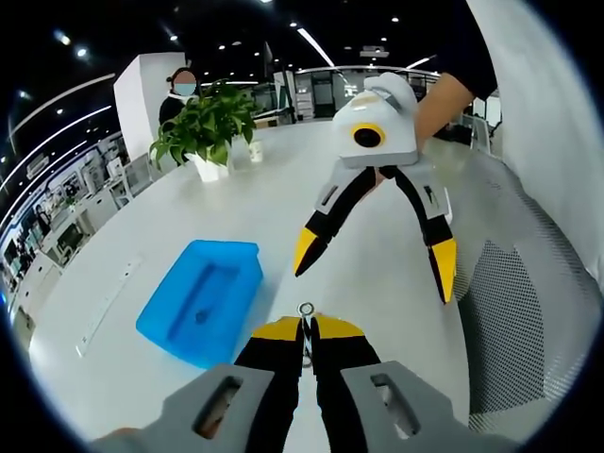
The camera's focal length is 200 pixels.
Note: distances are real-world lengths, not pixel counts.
| the spot at pixel [393, 75]–the spot at pixel [395, 343] distance | 26.1cm |
| the spot at pixel [197, 134] depth | 48.9cm |
| how much farther the spot at pixel [395, 343] is than the spot at pixel [393, 75] | 4.4cm |
| direct distance the spot at pixel [199, 155]–the spot at pixel [350, 230] | 48.2cm |
